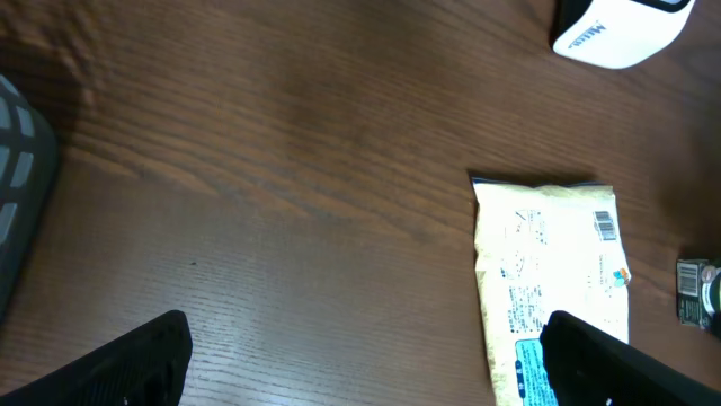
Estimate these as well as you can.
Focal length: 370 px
**Does hugging the right side of the frame give less or more clearance from the green packet at pixel 696,271 than hugging the left side?**
less

**If I nudge the green packet at pixel 696,271 horizontally to decrease its separation from the gripper, does it move right or left?**
left

